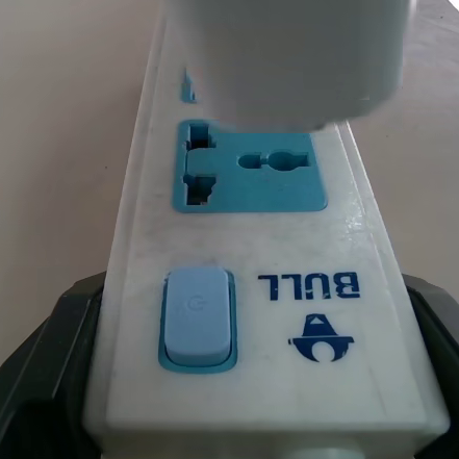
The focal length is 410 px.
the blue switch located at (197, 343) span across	1.2cm
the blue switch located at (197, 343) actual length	1.8cm
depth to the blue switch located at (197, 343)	6.6cm
